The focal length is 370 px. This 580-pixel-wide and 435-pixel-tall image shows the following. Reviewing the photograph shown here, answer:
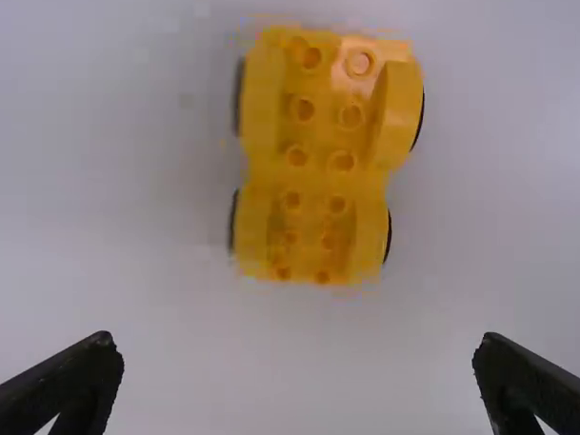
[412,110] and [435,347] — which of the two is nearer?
[412,110]

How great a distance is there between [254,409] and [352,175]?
0.556ft

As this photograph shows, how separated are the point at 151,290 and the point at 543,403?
0.17m

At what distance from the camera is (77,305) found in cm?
19.4

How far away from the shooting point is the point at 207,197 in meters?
0.17

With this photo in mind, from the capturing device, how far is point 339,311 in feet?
0.64

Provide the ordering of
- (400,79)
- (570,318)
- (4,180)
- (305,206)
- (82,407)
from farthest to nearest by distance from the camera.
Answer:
(570,318) → (4,180) → (305,206) → (400,79) → (82,407)

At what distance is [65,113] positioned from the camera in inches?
5.93

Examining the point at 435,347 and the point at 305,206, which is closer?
the point at 305,206

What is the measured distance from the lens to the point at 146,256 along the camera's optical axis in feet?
0.59

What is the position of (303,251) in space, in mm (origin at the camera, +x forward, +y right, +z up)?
(149, 5, -14)

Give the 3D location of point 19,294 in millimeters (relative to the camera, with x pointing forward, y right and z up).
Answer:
(191, -140, -40)

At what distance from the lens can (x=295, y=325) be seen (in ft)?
0.66

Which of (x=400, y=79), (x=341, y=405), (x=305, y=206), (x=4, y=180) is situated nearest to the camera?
(x=400, y=79)

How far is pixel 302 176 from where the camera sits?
0.14m

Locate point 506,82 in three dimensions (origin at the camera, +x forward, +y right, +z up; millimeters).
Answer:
(145, 86, 54)

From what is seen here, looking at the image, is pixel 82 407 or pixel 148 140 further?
pixel 148 140

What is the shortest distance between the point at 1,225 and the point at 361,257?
6.51 inches

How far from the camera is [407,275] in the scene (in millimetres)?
186

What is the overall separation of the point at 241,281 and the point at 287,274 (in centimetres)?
4.3

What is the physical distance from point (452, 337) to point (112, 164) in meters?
0.19

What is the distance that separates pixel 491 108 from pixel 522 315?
0.382 feet

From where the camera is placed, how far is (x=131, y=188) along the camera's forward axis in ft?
0.54
